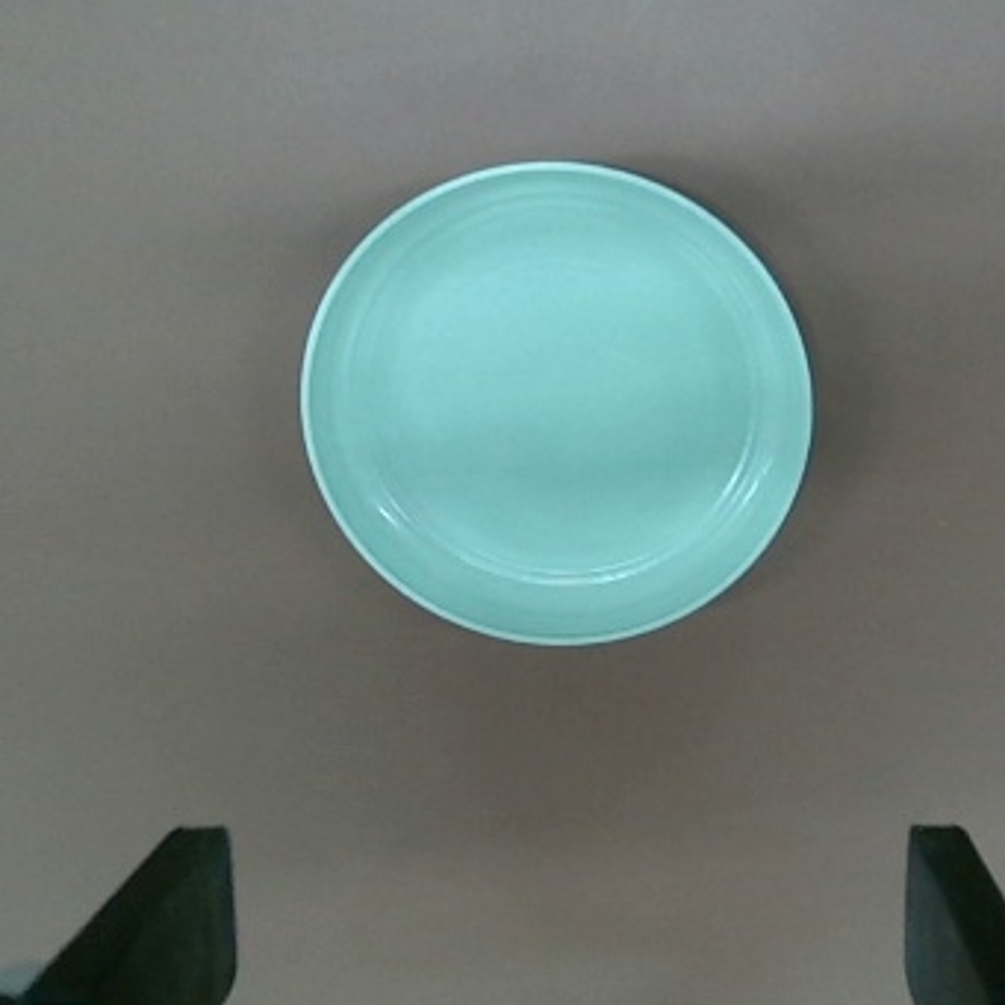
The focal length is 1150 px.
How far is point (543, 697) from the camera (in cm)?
50.8
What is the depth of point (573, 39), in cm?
42.4
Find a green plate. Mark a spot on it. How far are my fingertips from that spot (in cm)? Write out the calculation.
Where the fingertips would meet: pixel (573, 851), depth ≈ 16.4 cm
Green plate: pixel (561, 393), depth ≈ 46.0 cm
Forward = object depth − fingertip depth = 46.0 − 16.4 = 29.6 cm
Right of the fingertips ≈ -2.3 cm
Down from the fingertips ≈ -7.3 cm
Straight-line distance = √(forward² + right² + down²) = √(29.6² + (-2.3)² + (-7.3)²) = 30.6 cm
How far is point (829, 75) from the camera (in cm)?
42.8
